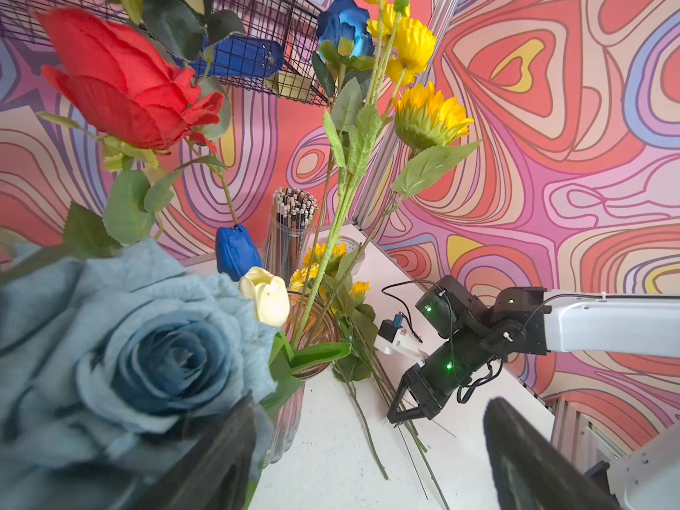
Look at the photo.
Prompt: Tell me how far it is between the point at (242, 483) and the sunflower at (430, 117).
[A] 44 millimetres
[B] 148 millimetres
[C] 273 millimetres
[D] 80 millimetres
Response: [C]

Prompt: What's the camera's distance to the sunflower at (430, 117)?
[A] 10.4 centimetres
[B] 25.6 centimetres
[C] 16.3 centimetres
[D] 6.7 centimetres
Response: [B]

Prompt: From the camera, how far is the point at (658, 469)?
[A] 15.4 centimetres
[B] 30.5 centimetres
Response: [B]

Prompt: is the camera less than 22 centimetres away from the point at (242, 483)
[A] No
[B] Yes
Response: [B]

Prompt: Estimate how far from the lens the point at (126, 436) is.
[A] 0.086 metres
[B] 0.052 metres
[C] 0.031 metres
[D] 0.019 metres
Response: [A]

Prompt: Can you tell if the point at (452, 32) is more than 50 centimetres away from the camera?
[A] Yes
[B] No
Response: [A]

